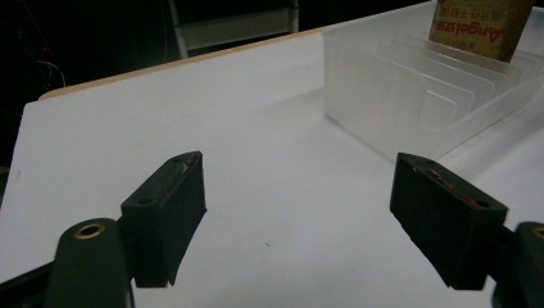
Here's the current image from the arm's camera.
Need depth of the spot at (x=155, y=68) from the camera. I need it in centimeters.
45.2
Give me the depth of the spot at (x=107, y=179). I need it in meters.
0.258
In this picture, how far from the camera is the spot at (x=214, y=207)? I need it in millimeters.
230
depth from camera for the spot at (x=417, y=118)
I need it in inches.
8.6
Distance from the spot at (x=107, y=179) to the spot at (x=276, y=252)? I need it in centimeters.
17.5
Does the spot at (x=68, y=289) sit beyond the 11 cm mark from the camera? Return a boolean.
False
